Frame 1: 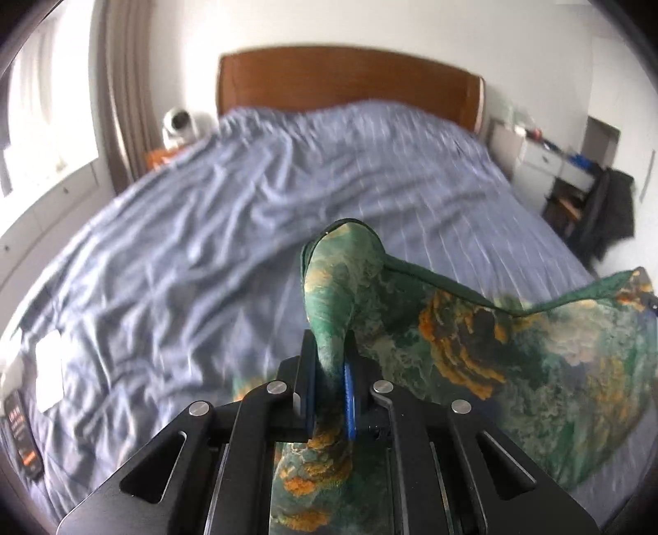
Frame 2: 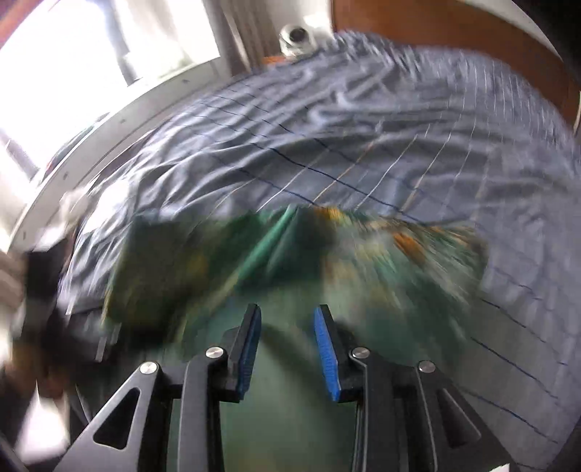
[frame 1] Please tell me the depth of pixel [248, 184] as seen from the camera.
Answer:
~65.5cm
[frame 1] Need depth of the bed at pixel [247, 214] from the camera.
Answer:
~52.8cm
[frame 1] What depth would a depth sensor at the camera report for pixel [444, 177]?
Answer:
~87.3cm
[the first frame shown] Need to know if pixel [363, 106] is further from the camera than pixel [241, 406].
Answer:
yes
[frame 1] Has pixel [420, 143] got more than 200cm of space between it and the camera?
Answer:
no
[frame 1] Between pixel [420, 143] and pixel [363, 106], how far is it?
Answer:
~40.4cm
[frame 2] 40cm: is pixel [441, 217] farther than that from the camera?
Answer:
no
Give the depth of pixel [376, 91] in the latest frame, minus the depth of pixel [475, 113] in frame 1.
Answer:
-88.6cm
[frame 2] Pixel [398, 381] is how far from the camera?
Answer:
~6.1cm
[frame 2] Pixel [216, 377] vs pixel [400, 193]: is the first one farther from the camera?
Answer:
no
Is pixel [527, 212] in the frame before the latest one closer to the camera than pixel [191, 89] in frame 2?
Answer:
yes
